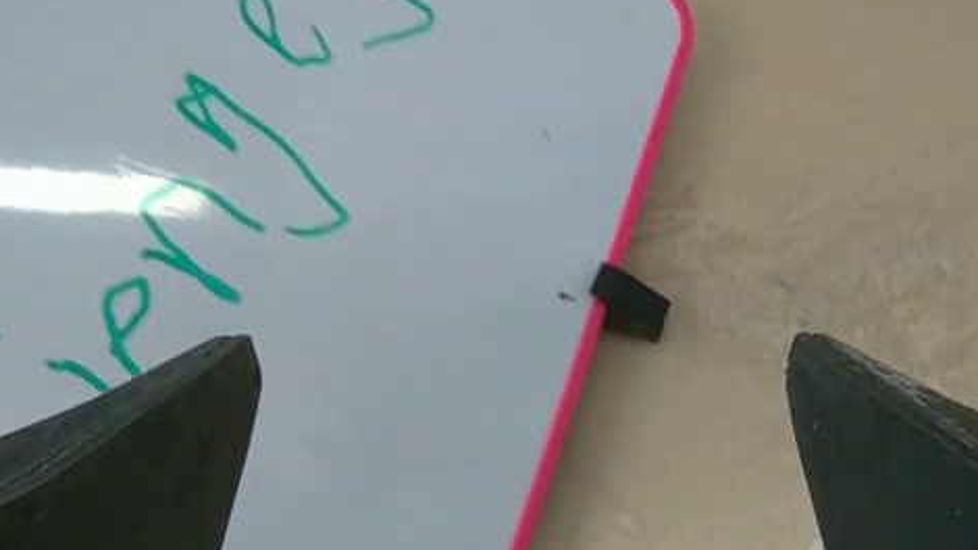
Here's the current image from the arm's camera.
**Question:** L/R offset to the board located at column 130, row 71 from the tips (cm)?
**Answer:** The side-to-side move that centers the gripper on the board located at column 130, row 71 is 13 centimeters to the left.

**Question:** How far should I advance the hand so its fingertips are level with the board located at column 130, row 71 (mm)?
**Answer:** Along where the gripper points, the separation between its tips and the board located at column 130, row 71 is 152 millimeters.

